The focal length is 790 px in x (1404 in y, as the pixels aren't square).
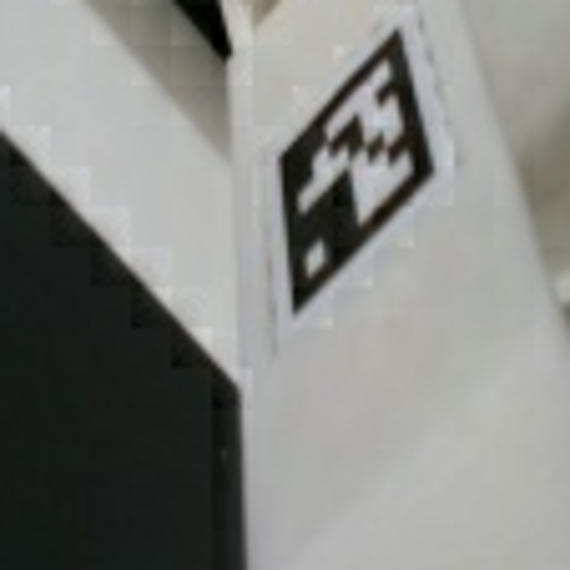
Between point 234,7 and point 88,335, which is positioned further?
point 88,335

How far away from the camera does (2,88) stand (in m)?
0.145

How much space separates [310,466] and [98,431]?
0.390 ft

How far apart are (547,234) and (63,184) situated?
0.093 meters

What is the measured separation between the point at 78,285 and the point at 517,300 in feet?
0.426

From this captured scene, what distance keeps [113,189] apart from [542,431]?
9.2 cm

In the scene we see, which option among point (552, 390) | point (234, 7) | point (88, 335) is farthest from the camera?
point (88, 335)

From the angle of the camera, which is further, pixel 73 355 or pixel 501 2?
pixel 73 355

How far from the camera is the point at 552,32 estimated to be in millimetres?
158

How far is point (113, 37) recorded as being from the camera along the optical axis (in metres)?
0.142

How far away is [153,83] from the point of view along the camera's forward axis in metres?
0.143

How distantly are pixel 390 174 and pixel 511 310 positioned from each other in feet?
0.078

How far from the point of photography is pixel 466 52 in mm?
97

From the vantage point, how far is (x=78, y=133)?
146 millimetres

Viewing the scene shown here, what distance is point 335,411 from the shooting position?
88 mm

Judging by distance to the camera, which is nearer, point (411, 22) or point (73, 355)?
point (411, 22)

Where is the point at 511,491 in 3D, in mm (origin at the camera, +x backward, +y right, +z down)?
(-79, 23, 12)

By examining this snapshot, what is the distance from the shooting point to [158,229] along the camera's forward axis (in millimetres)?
149

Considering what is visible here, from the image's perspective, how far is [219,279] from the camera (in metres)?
0.150

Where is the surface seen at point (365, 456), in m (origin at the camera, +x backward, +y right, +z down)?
(-0.082, 0.008, 0.010)

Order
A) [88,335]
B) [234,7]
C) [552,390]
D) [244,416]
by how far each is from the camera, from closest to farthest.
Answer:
[552,390] < [244,416] < [234,7] < [88,335]

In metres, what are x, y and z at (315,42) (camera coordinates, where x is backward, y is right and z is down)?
(-0.121, 0.005, -0.021)
